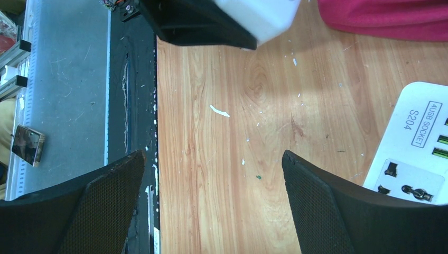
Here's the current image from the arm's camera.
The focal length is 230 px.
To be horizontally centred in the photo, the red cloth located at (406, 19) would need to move left.
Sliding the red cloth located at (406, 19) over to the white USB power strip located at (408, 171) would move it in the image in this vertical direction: down.
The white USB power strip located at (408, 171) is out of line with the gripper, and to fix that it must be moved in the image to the left.
